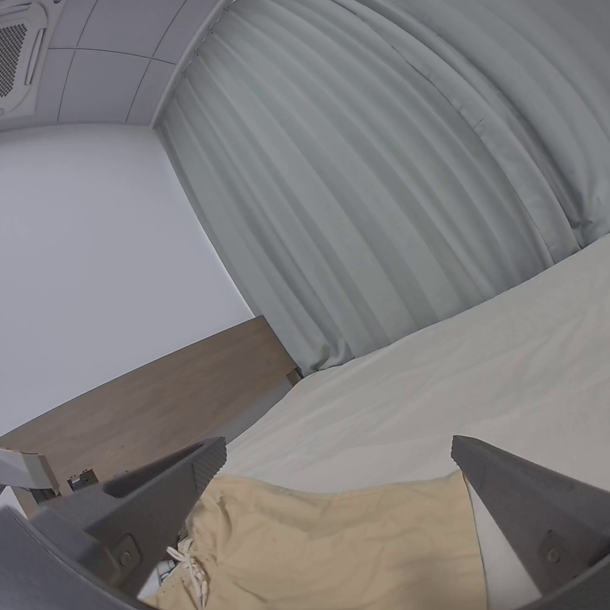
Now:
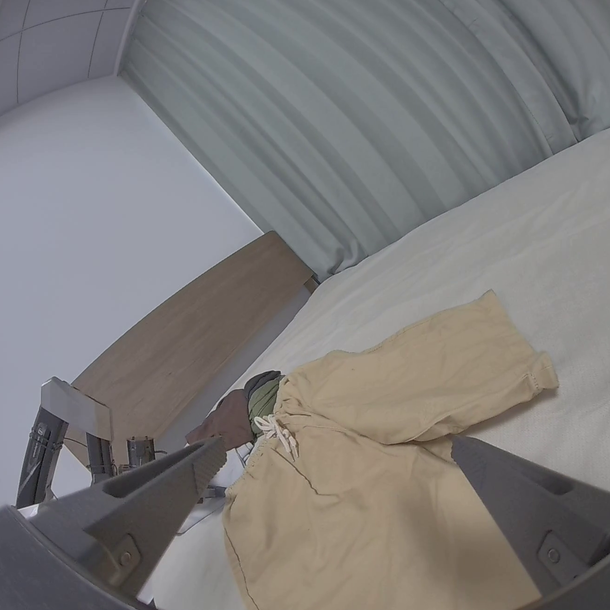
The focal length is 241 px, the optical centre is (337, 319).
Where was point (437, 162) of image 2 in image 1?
[431, 270]
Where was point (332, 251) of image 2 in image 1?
[318, 347]
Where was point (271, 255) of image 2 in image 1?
[256, 342]
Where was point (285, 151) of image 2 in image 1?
[284, 240]
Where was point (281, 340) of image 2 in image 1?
[245, 439]
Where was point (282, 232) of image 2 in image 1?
[271, 319]
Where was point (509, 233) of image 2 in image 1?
[498, 374]
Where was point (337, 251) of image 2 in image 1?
[323, 347]
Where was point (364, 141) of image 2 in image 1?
[361, 242]
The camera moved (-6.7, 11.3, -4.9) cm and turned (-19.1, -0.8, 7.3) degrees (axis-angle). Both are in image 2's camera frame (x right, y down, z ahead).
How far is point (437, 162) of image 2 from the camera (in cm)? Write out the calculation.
In image 1: (431, 270)
Lens distortion: too large to triangulate
Depth by eye ≈ 85.2 cm
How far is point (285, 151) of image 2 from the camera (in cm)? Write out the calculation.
In image 1: (284, 240)
Lens distortion: too large to triangulate
Depth by eye ≈ 106.2 cm
